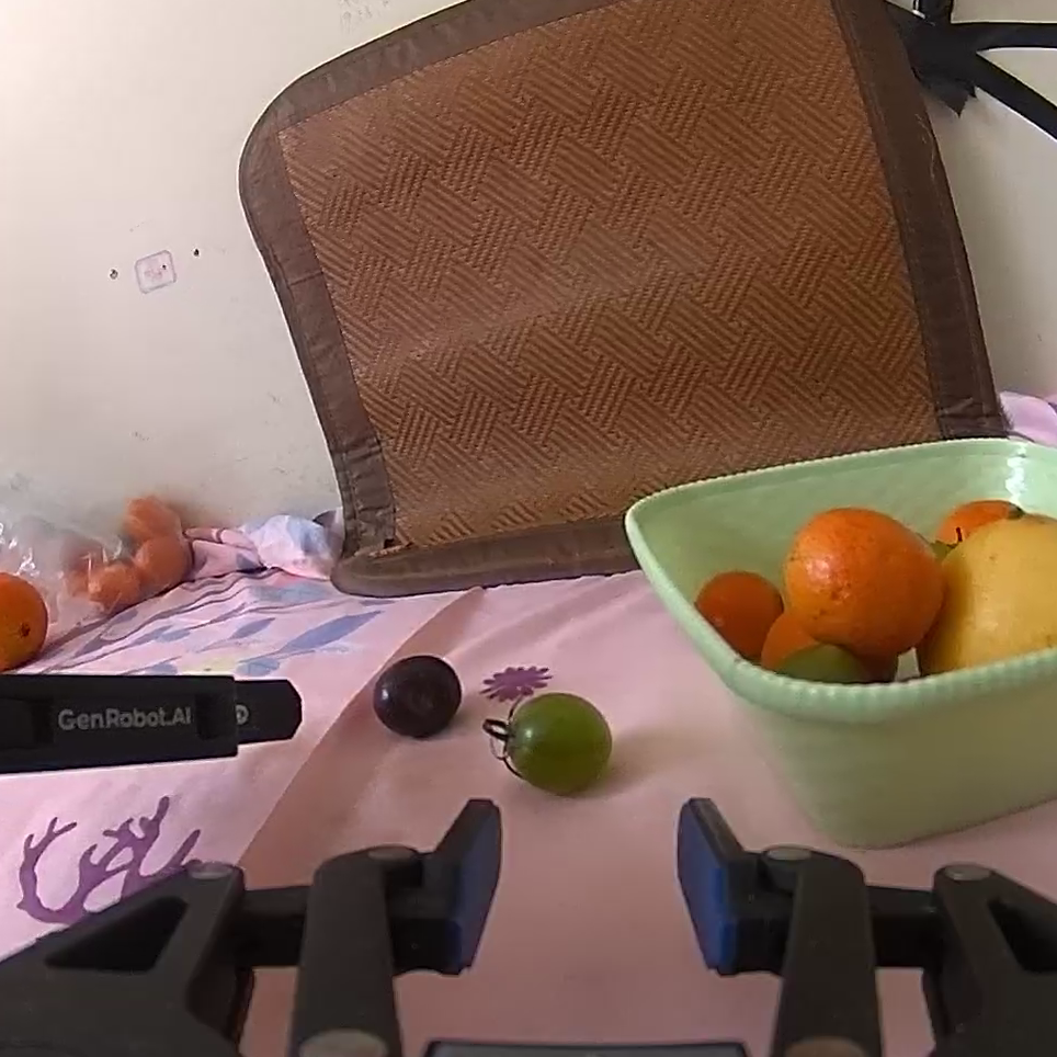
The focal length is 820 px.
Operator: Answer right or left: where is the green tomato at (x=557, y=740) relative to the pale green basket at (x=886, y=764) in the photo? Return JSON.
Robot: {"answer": "left"}
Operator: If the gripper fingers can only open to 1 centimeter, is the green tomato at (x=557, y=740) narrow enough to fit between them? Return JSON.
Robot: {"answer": false}
